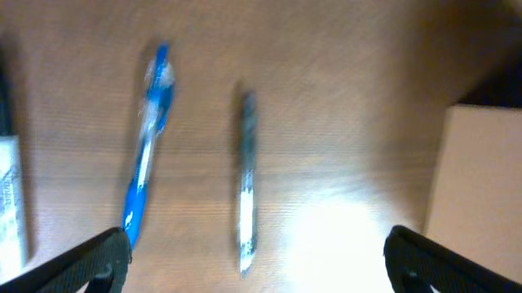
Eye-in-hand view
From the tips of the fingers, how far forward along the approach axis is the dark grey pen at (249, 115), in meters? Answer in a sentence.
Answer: In the gripper's forward direction, the gap from the tips to the dark grey pen at (249, 115) measures 0.102 m.
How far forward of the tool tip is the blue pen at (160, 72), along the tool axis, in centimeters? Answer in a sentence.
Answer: The blue pen at (160, 72) lies ahead of the gripper tips, along the gripper axis, by 9.1 cm.
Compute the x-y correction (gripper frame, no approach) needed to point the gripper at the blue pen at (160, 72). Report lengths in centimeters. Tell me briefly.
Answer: Shift 6.0 cm left and 4.3 cm up.
